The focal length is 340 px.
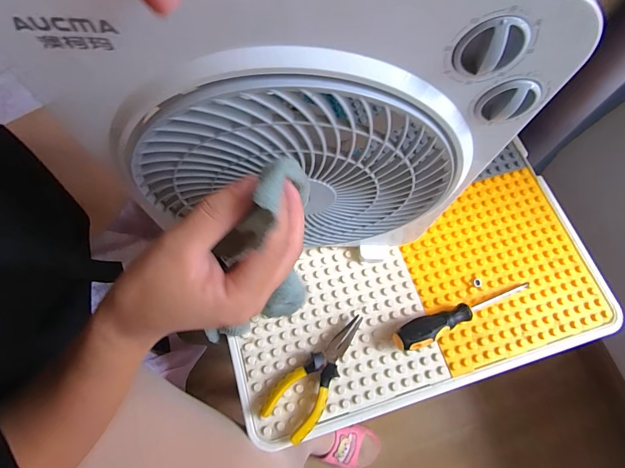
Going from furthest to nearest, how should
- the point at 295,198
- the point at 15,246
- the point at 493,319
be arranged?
the point at 493,319 > the point at 15,246 > the point at 295,198

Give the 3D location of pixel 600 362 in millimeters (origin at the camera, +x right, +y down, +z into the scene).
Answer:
(670, 299, 796)

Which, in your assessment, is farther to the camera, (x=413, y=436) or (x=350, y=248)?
(x=413, y=436)

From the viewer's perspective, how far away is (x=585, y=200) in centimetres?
72.0

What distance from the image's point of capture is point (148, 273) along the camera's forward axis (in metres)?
0.17

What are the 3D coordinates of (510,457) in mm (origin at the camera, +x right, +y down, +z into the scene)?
(439, 495, 758)

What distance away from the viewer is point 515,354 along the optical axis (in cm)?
43.3

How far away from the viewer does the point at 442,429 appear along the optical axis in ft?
2.59

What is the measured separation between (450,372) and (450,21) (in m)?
0.39

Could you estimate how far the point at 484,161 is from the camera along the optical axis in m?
0.28

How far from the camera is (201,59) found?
18.2cm

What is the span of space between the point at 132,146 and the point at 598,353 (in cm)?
103.4

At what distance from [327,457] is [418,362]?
419mm

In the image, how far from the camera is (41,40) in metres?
0.17

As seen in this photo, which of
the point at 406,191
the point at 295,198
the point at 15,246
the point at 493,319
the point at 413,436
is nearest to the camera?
the point at 295,198

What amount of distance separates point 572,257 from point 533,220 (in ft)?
0.23

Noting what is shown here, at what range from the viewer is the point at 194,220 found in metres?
0.17

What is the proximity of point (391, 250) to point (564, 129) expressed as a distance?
33.4 cm

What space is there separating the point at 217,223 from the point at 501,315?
423mm

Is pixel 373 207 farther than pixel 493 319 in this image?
No

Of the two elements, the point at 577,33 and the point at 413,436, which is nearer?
the point at 577,33

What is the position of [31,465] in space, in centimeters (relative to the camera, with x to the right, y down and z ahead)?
(-18.2, 15.0, 22.1)

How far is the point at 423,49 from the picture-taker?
0.583 feet
